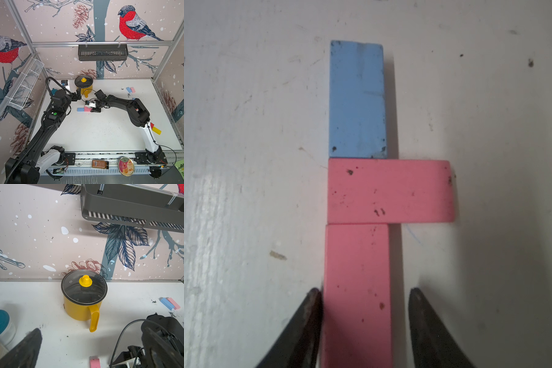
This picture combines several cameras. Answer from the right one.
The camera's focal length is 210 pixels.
[request] Along the gripper's pointing direction, would the crosswise pink block at <389, 191> lie beyond a 0.36 in advance? Answer yes or no.
[reply] yes
[request] Is the light blue block at <356, 98> still farther away than 2.5 in along the line the tool tip is pointing? Answer yes or no.
[reply] no
[request] Gripper-to-crosswise pink block at <389, 191> alignment offset, please. Reply in plain English.
[reply] 0.4 in to the right and 1.7 in up to line up with the crosswise pink block at <389, 191>.
